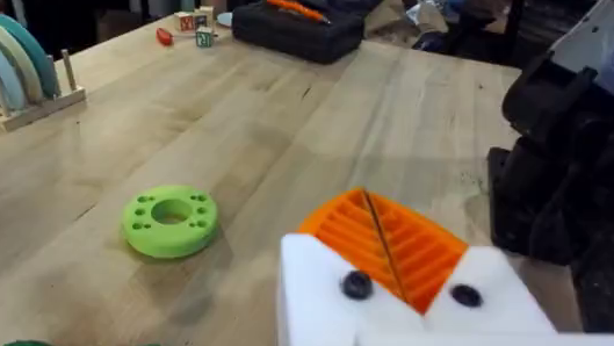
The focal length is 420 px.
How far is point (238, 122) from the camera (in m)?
0.593
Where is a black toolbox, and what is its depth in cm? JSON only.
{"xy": [296, 27], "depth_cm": 79.1}
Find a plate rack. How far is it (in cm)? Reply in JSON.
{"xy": [23, 116], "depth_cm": 54.7}
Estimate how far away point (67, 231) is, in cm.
39.8
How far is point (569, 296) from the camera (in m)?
0.370
